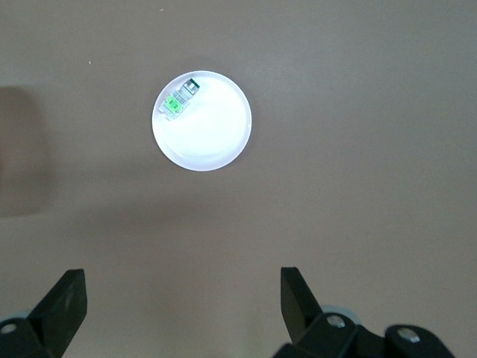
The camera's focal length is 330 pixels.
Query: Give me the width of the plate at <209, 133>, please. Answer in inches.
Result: roughly 7 inches
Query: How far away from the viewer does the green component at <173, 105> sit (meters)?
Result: roughly 0.60 meters
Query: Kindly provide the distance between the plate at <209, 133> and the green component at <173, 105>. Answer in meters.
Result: roughly 0.09 meters
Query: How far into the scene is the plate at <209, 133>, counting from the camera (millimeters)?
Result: roughly 629 millimeters
